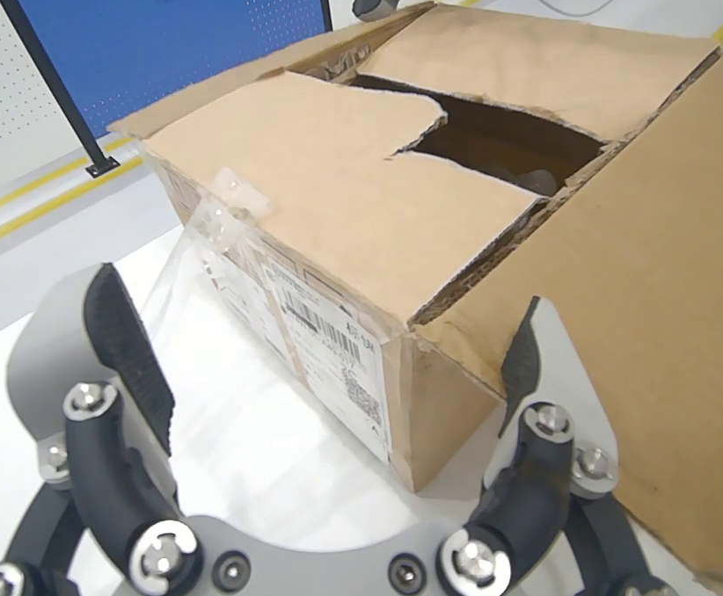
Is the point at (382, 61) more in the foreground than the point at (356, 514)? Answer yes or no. No
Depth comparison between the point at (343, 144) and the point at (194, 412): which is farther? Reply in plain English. The point at (194, 412), it's more distant.
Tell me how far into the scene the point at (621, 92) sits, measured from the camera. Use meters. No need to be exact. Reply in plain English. The camera is 0.25 m from the point at (621, 92).
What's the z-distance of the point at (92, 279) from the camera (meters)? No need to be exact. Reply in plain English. 0.09 m.
